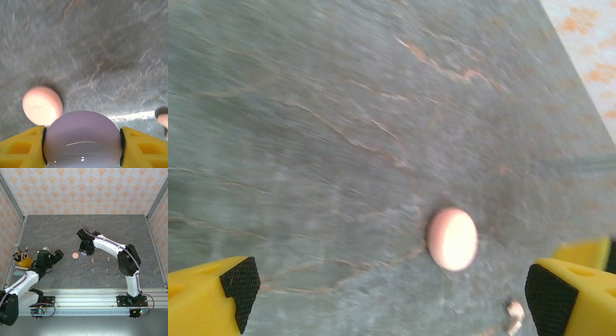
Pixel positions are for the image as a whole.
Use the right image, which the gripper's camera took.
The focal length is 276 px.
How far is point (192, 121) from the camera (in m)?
0.129
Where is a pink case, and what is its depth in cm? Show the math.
Pixel: (452, 238)
Opposite edges: (452, 207), (452, 271)
Size in the image = 271 - 207 = 64 px
Actual size ≈ 5.0 cm
Distance from the camera = focal length × actual size / size in the image = 276 × 5.0 / 64 = 21.6 cm
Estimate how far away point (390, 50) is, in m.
0.219
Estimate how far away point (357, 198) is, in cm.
18.4
